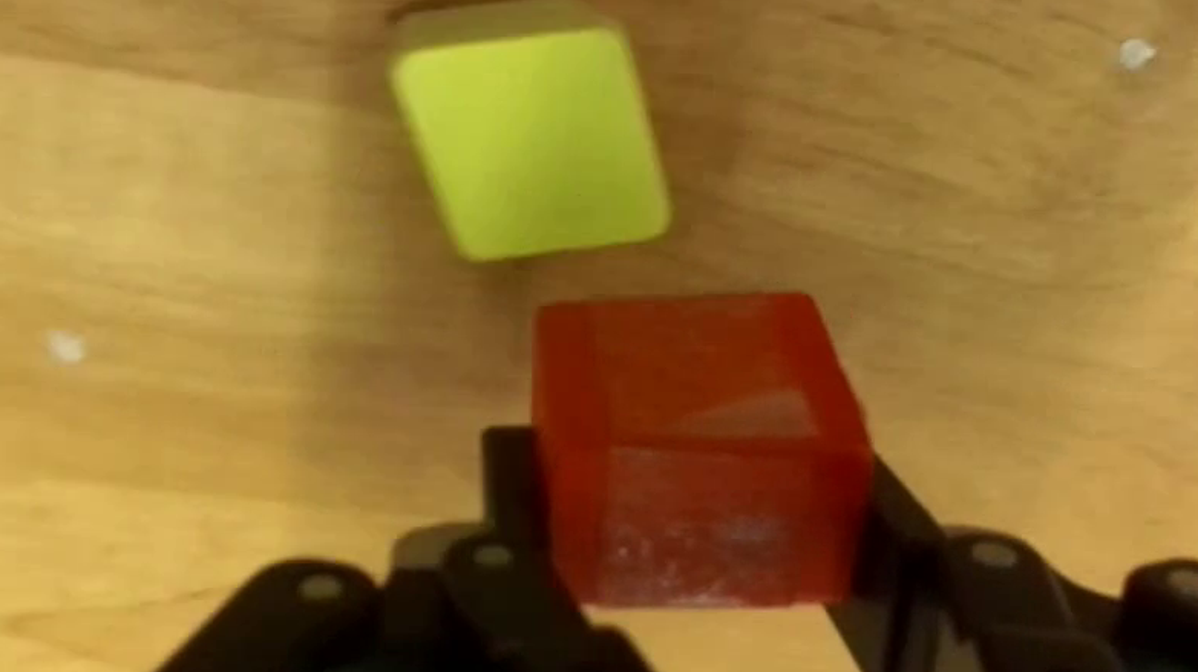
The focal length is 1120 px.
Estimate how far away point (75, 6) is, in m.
0.164
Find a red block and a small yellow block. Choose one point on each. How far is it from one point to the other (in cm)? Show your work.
Red block: pixel (703, 444), depth ~ 13.3 cm
Small yellow block: pixel (520, 95), depth ~ 14.1 cm
Gap across the image ~ 4.9 cm
Depth gap = 14.1 - 13.3 = 0.8 cm
Total distance = sqrt(gap across the image**2 + depth gap**2) = sqrt(4.9**2 + 0.8**2) = 5.0 cm
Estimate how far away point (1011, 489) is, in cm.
22.4
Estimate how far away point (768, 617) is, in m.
0.237
